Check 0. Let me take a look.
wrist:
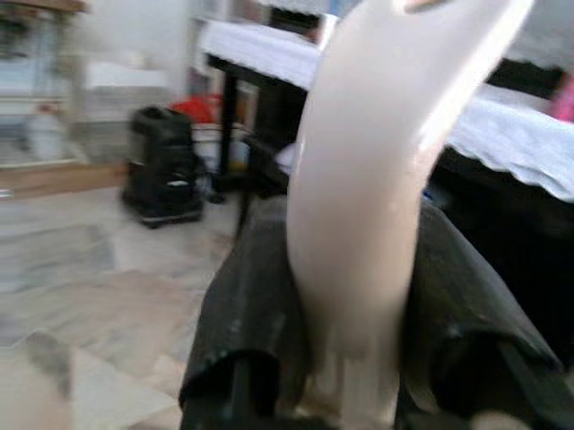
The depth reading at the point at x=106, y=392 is 835 mm.
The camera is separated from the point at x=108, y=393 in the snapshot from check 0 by 834 mm.
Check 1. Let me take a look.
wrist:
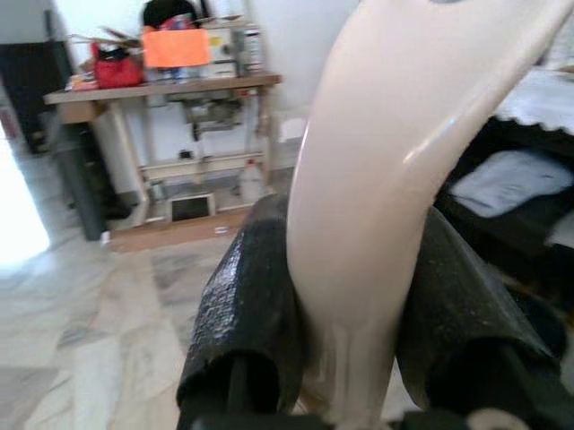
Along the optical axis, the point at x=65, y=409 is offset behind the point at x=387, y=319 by 879 mm.
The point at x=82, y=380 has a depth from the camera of 1022 mm.
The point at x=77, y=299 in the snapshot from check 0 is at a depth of 1021 mm.
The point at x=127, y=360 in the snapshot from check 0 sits 899 mm from the camera.
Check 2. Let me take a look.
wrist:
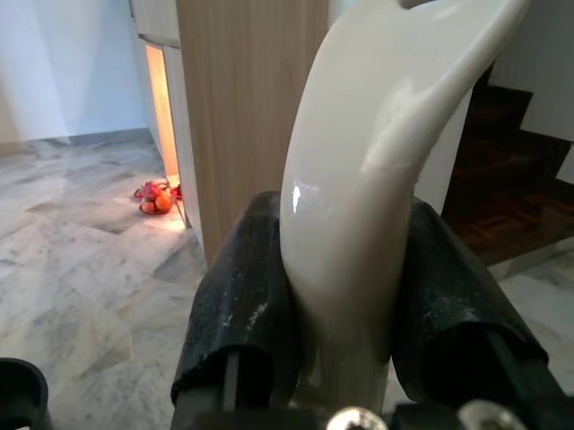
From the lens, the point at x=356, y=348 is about 62 mm away.
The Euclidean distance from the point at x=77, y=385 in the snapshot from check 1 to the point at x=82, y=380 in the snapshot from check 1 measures 18 mm.
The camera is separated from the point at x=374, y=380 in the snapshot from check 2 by 70 mm.
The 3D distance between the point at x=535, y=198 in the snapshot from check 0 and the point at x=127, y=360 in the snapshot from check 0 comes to 978 mm.
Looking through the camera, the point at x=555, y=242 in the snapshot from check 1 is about 741 mm away.
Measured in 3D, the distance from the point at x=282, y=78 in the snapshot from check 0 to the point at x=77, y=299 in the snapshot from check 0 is 868 mm.
